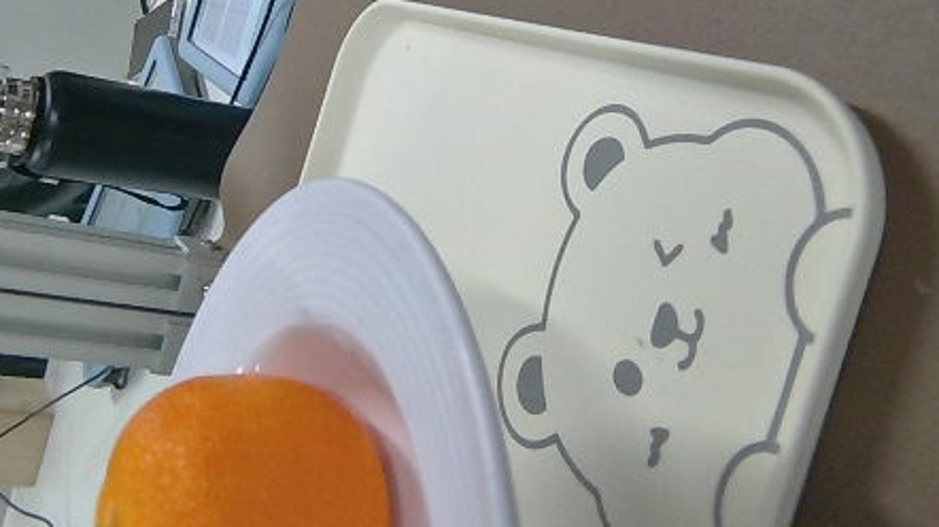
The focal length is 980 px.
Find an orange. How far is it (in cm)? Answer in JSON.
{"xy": [243, 523], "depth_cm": 15.8}
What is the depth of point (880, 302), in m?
0.21
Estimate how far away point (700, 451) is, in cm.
23.3
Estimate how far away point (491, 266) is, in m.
0.32
